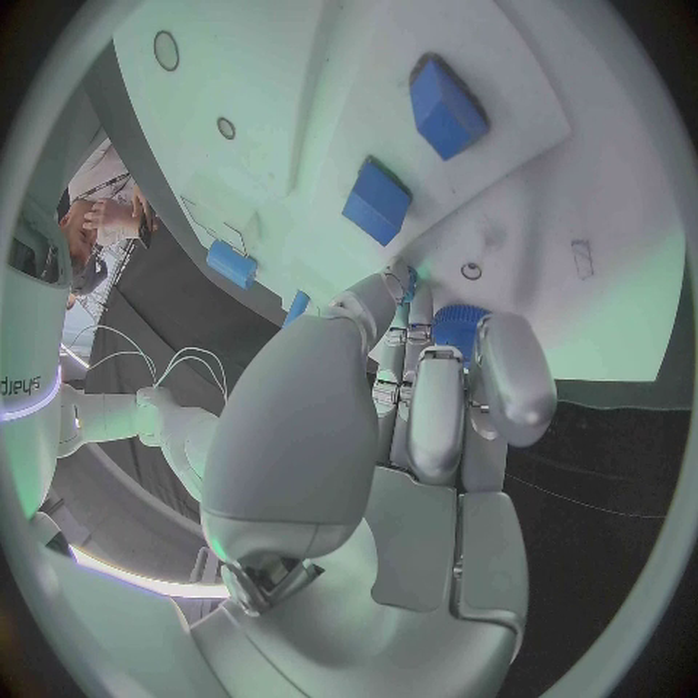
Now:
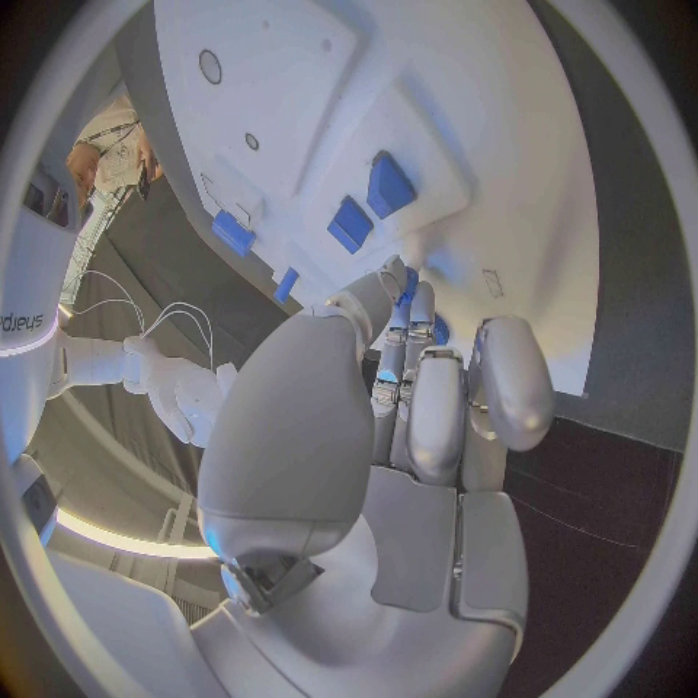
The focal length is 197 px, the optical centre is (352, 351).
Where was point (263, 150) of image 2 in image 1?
[241, 134]
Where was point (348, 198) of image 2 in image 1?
[369, 160]
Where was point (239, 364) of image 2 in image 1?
hidden
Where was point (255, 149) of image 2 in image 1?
[231, 137]
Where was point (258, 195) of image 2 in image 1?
[248, 207]
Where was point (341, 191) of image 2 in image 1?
[357, 153]
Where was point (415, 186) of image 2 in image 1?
[486, 108]
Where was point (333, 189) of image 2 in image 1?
[344, 157]
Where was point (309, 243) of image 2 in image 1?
[318, 254]
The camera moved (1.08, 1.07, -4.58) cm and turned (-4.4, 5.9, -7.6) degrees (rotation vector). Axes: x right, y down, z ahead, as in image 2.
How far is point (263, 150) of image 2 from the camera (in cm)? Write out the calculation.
Match in image 1: (241, 134)
Lens distortion: too large to triangulate
Depth ≈ 10.0 cm
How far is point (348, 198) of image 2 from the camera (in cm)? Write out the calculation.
Match in image 1: (369, 160)
Lens distortion: too large to triangulate
Depth ≈ 10.2 cm
